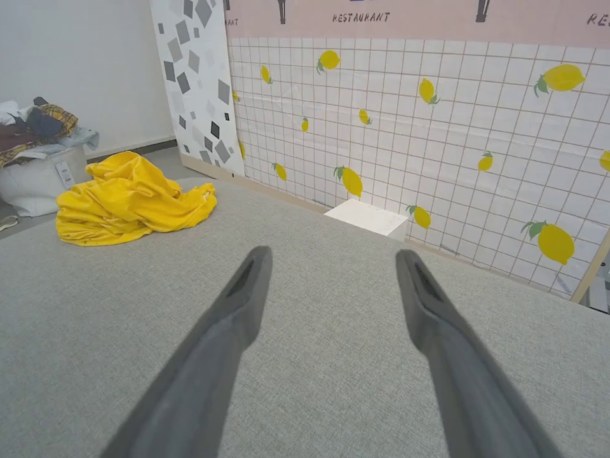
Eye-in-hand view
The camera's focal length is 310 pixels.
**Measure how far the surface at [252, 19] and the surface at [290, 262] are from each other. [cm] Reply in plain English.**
Taking depth into account, the surface at [252, 19] and the surface at [290, 262] are 99.4 cm apart.

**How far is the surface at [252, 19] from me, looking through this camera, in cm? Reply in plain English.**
From where the picture was taken, the surface at [252, 19] is about 103.5 cm away.

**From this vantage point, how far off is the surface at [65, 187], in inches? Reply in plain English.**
From where the picture was taken, the surface at [65, 187] is about 51.8 in away.

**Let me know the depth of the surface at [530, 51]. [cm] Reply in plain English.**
The camera is separated from the surface at [530, 51] by 60.1 cm.

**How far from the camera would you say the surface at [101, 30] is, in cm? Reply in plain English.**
The surface at [101, 30] sits 159.3 cm from the camera.

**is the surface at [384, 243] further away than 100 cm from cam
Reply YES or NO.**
NO

